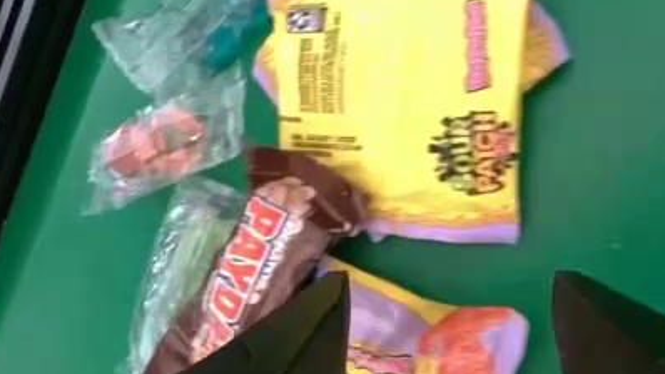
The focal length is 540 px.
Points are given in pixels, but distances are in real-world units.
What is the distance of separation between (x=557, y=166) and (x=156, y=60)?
0.15m

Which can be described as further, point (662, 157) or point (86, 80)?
point (86, 80)

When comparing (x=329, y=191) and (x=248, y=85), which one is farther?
(x=248, y=85)

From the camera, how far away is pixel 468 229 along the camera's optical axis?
0.15m

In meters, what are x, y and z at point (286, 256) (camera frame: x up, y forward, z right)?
(-0.021, 0.168, -0.014)

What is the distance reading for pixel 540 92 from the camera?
155 mm

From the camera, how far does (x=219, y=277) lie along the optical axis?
0.18m

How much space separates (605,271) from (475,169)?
0.150 ft

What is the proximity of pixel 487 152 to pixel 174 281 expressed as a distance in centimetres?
12.5

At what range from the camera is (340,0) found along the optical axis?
16.7cm

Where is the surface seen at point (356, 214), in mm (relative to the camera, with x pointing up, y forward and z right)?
(-9, 168, 8)

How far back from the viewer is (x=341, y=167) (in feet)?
0.55

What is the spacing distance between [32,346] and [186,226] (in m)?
0.10

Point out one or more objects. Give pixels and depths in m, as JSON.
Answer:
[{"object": "brown bar", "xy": [256, 261], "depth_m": 0.171}]

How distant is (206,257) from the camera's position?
199mm

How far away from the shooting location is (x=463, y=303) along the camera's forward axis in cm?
16.0

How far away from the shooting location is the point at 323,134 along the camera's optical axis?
171mm

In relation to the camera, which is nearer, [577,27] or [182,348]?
[577,27]
